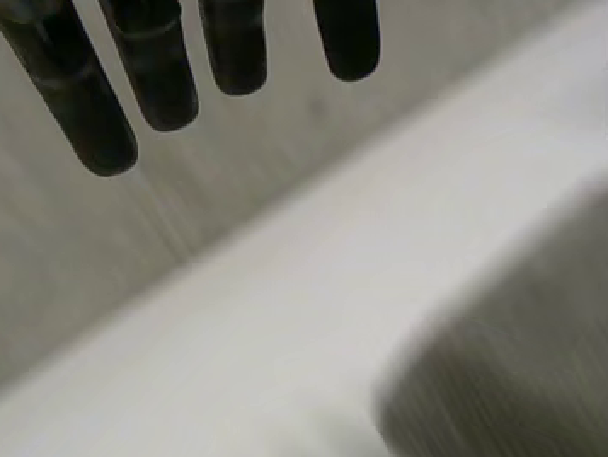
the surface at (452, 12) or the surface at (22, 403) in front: The surface at (22, 403).
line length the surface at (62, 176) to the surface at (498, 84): 18.6 inches.
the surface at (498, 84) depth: 29.7 inches.
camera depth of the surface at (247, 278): 23.3 inches.
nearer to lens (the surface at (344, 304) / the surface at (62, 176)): The surface at (344, 304).
